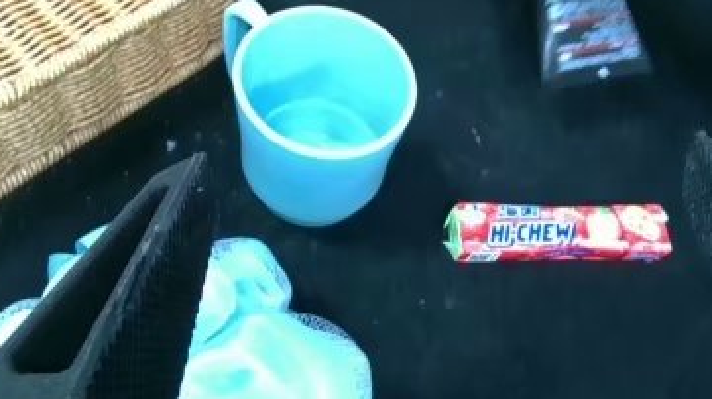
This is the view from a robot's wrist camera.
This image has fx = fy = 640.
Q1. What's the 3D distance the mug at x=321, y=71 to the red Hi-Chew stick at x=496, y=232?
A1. 5 in

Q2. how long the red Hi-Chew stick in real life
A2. 5 in

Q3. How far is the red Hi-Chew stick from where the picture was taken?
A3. 13 in

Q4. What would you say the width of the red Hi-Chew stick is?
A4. 1 in

